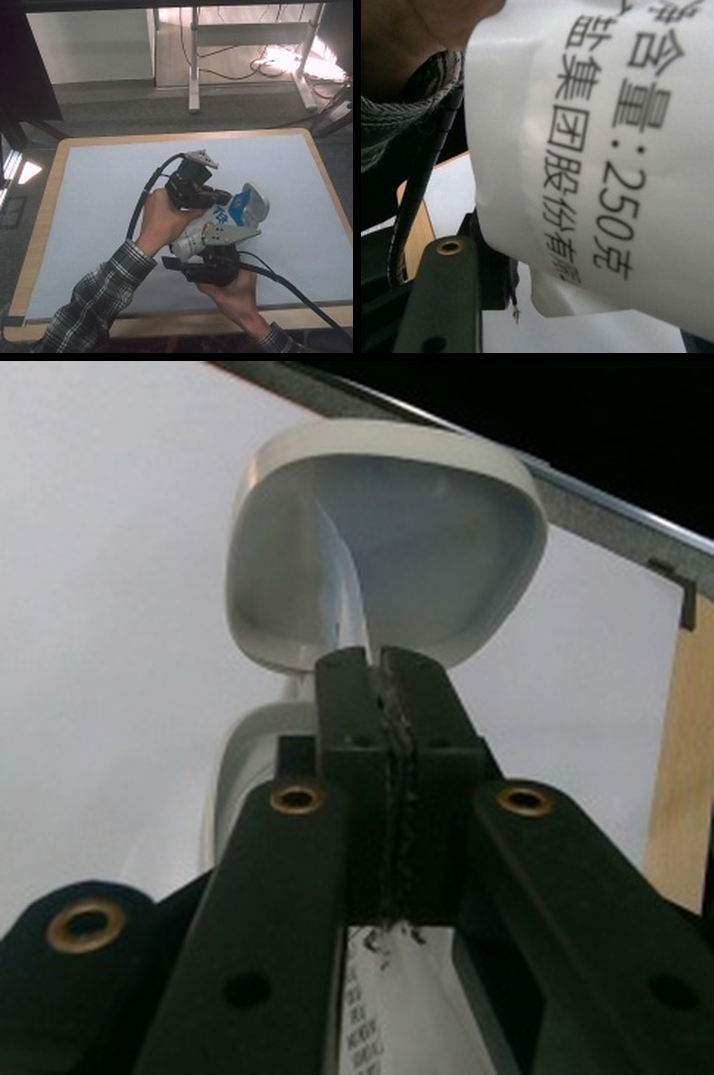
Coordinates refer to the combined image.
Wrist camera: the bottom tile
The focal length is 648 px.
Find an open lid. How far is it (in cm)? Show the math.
Pixel: (384, 540)
Edges: (230, 545), (543, 545)
Apparent size = 543 - 230 = 313 px
Actual size ≈ 7.3 cm
Distance from the camera = focal length × actual size / apparent size = 648 × 7.3 / 313 = 15.1 cm
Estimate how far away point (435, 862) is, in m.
0.091
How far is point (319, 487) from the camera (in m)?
0.139
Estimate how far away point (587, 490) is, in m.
1.377
